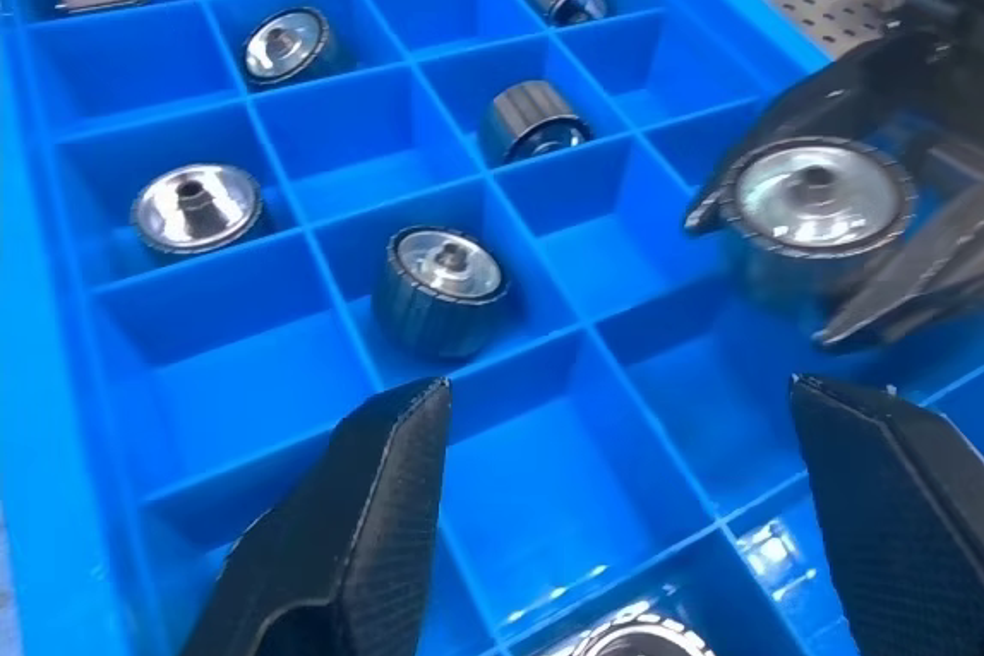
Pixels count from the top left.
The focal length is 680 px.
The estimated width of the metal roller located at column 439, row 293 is 0.034 m.
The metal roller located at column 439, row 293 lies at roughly 0.178 m from the camera.
